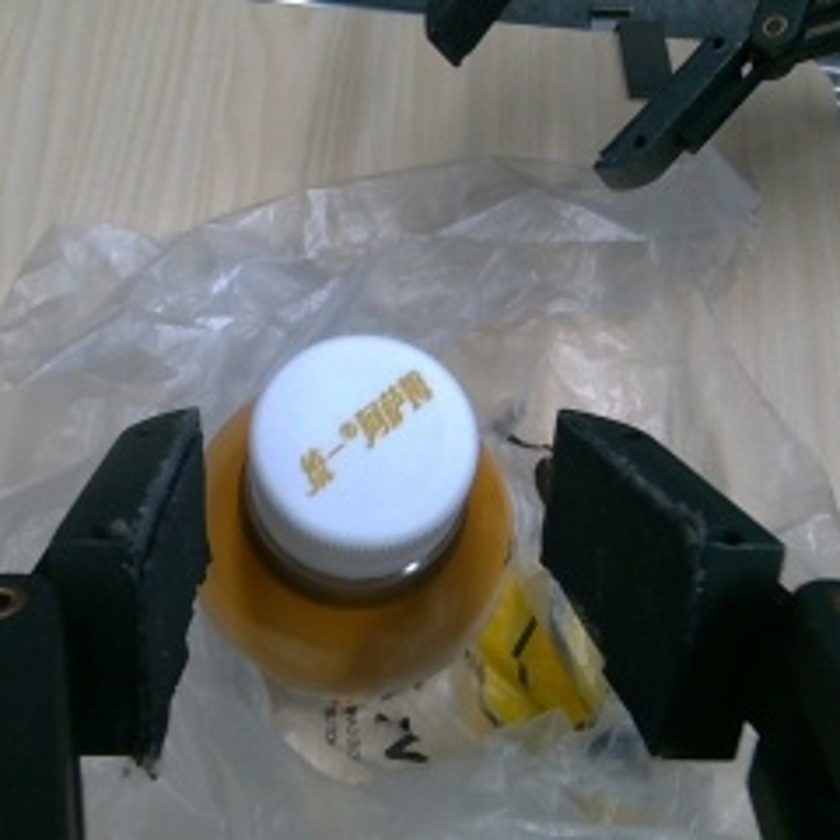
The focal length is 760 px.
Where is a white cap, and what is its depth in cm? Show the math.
Location: (358, 470)
Opposite edges: (362, 337), (362, 579)
Apparent size = 579 − 337 = 242 px
True size ≈ 2.7 cm
Distance = focal length × true size / apparent size = 760 × 2.7 / 242 = 8.5 cm
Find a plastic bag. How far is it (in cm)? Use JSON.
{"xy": [544, 274], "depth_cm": 27.0}
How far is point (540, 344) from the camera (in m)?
0.28
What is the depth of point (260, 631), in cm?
10.5
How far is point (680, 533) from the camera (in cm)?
7.2
